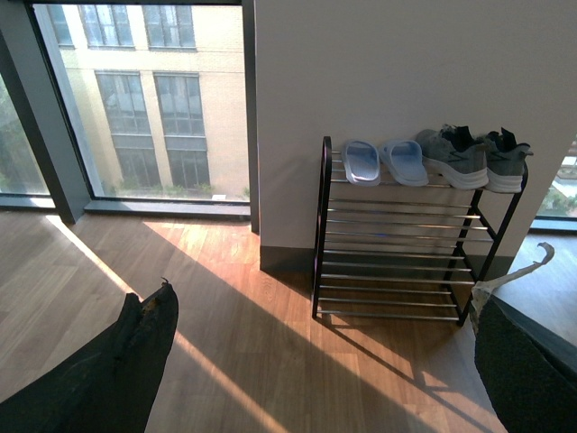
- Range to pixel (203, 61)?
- 134.0 centimetres
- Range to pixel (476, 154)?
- 76.3 centimetres
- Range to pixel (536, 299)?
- 119.6 centimetres
